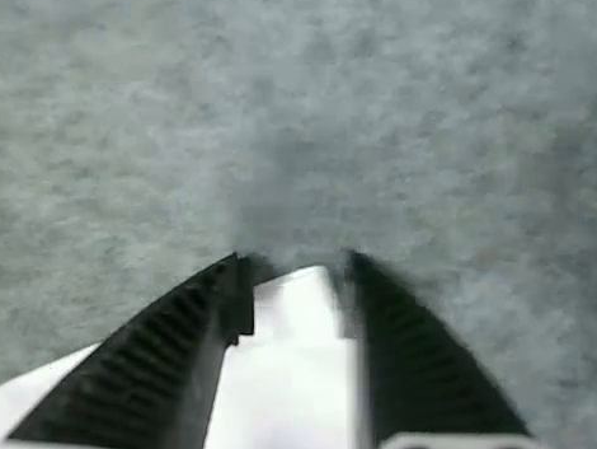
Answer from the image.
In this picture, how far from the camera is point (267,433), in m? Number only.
0.149

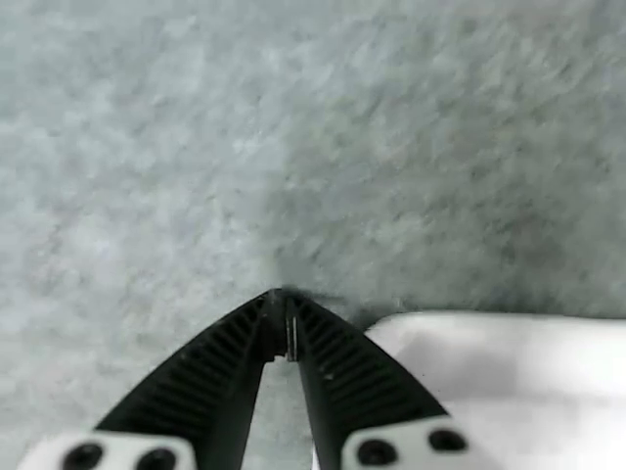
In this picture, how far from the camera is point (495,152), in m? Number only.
0.118

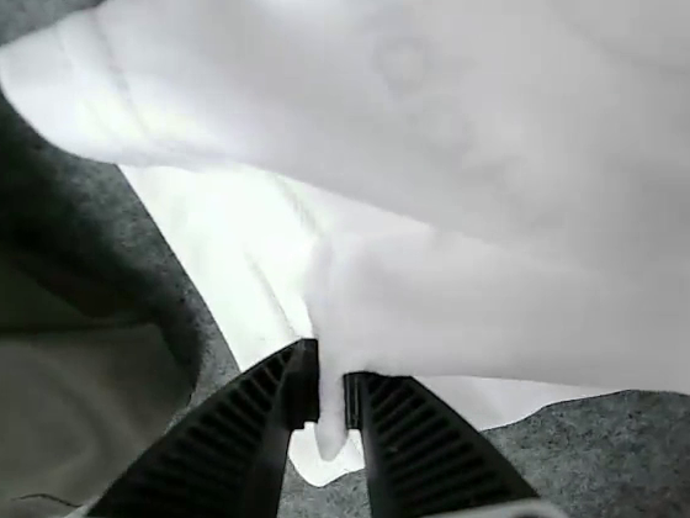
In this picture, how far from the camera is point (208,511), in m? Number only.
0.081

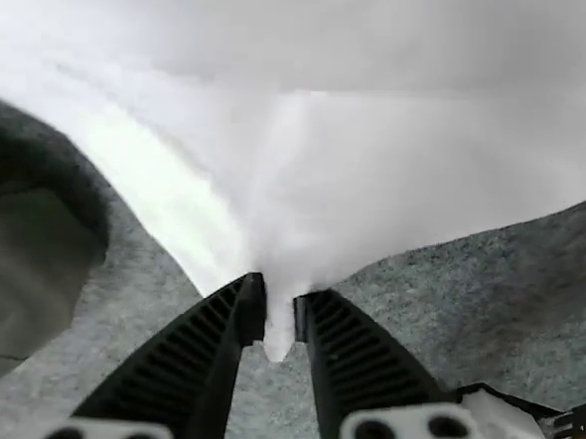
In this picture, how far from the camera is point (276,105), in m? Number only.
0.121

